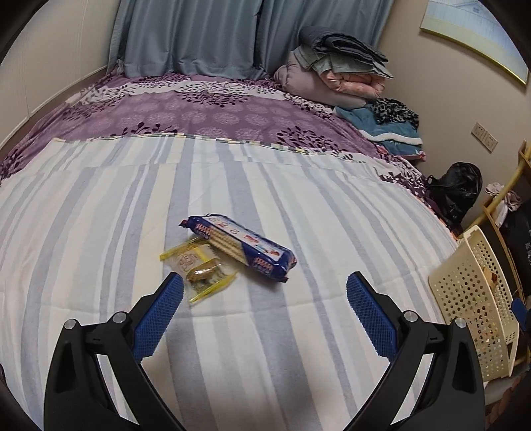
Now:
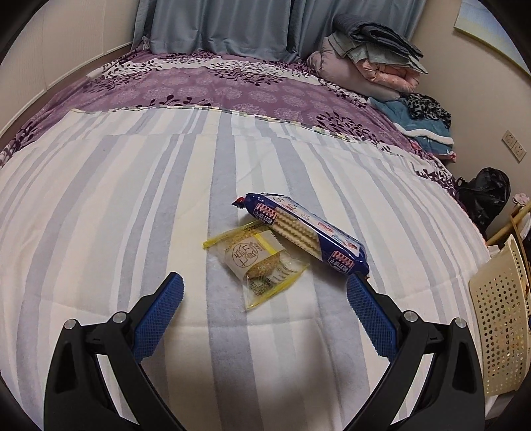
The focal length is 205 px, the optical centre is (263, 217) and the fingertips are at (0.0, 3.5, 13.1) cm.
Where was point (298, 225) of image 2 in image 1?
[227, 239]
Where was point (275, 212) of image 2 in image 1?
[210, 229]
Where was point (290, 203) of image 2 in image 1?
[224, 221]
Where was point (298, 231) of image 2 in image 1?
[228, 243]
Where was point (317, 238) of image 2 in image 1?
[242, 248]
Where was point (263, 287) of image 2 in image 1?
[203, 288]
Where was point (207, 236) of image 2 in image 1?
[163, 251]
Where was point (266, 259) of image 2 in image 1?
[201, 265]
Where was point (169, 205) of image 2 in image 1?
[136, 227]
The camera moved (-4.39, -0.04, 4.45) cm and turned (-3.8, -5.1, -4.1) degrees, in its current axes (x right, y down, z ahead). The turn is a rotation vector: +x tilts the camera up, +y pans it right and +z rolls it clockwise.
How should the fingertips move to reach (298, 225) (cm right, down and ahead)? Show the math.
Match in image 1: (227, 239)
Lens distortion: small
With the camera's turn undone = (227, 239) rotated by (3.8, 5.1, 4.1) degrees = (245, 223)
Parallax in x = 245 - 298 = -53 px
Pixels from centre = 245 - 263 = -18 px
Depth = (focal length * move right - pixels from centre * move ahead) / parallax = (205 * (-4.39) - (-18) * 4.45) / (-53) = (-899.95 - (-80.1)) / (-53) = -819.85 / (-53) = 15.5 cm
Right of the camera = (x - centre x) * depth / focal length = (298 - 263) * 15.5 / 205 = 2.6 cm
Down from the camera = (y - centre y) * depth / focal length = (225 - 217) * 15.5 / 205 = 0.6 cm
Offset = (right, down, depth) - fingertips = (2.6, 0.6, 15.5) - (0.0, 3.5, 13.1) = (2.6, -2.9, 2.4) cm
Would the fingertips close on that exact spot? no
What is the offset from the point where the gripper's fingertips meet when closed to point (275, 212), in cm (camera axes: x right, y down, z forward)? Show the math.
Match in image 1: (210, 229)
Lens distortion: small
With the camera's turn undone = (210, 229) rotated by (3.8, 5.1, 4.1) degrees = (229, 212)
Parallax in x = 229 - 275 = -46 px
Pixels from centre = 229 - 263 = -34 px
Depth = (focal length * move right - pixels from centre * move ahead) / parallax = (205 * (-4.39) - (-34) * 4.45) / (-46) = (-899.95 - (-151.3)) / (-46) = -748.65 / (-46) = 16.3 cm
Right of the camera = (x - centre x) * depth / focal length = (275 - 263) * 16.3 / 205 = 1.0 cm
Down from the camera = (y - centre y) * depth / focal length = (212 - 217) * 16.3 / 205 = -0.4 cm
Offset = (right, down, depth) - fingertips = (1.0, -0.4, 16.3) - (0.0, 3.5, 13.1) = (1.0, -3.9, 3.2) cm
Would the fingertips close on that exact spot? no
